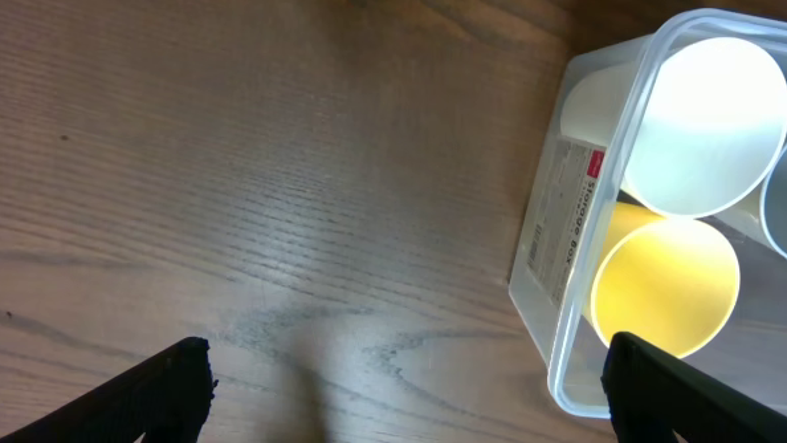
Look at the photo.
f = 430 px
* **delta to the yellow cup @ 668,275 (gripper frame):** Right by 150 millimeters, then down by 67 millimeters, then forward by 126 millimeters.
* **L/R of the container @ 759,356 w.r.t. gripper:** Right.
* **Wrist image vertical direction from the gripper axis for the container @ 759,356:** Down.
